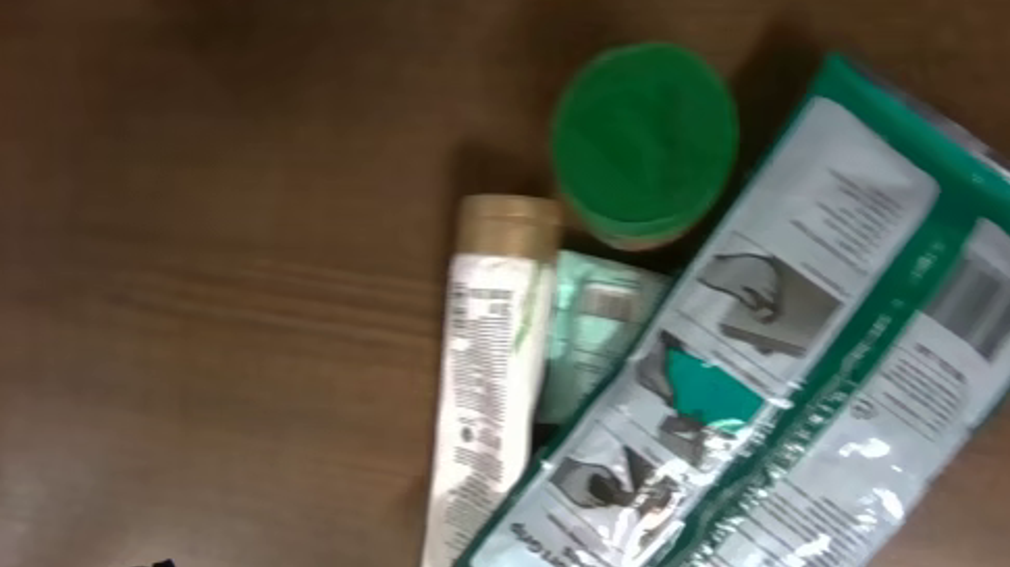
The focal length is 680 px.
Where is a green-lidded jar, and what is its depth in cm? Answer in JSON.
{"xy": [647, 115], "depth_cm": 24.2}
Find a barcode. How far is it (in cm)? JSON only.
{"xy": [979, 306], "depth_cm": 26.4}
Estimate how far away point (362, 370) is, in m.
0.361
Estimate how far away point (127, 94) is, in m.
0.383
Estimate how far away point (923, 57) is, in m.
0.300
